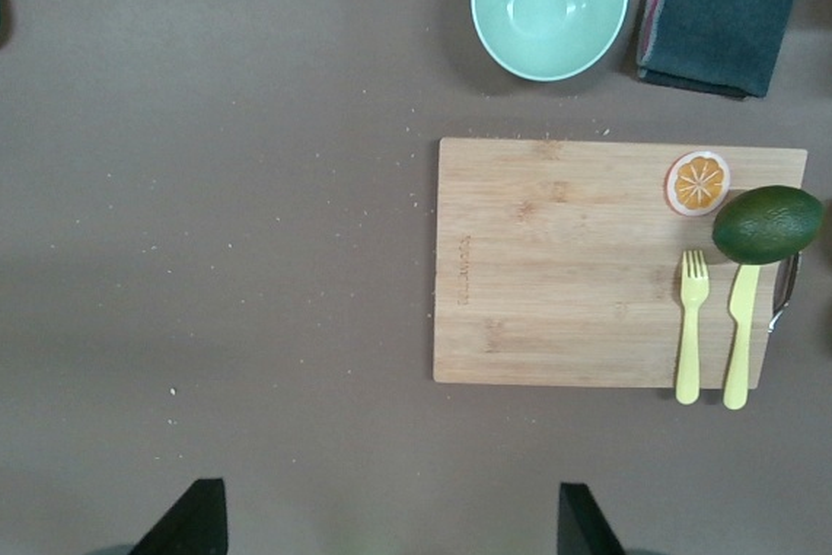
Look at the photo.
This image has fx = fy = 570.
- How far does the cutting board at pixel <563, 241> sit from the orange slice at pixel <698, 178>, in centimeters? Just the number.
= 13.0
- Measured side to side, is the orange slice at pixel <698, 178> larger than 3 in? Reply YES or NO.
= NO
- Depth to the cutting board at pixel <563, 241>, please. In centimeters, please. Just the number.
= 52.1
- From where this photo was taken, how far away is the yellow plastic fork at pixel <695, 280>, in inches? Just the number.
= 20.4
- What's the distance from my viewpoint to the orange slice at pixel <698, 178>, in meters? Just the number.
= 0.499
